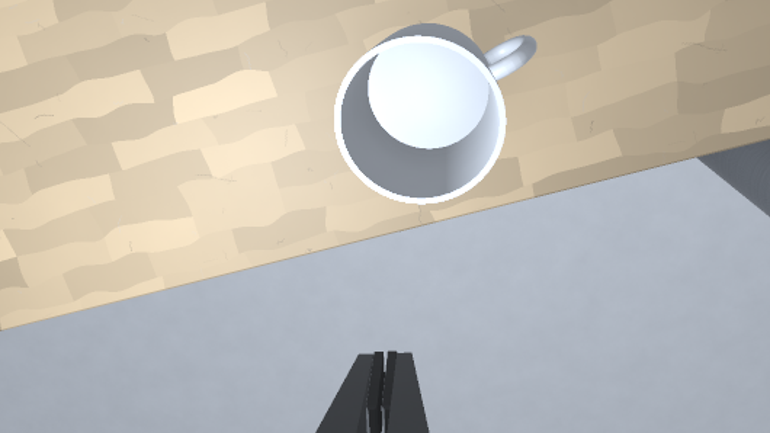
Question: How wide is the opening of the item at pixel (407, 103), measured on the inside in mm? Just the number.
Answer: 90

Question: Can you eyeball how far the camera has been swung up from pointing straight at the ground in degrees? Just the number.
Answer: 23

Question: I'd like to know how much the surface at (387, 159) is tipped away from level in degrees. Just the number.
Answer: 89

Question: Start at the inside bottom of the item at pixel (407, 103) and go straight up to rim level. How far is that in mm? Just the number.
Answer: 101

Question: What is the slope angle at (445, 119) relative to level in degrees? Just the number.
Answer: 0

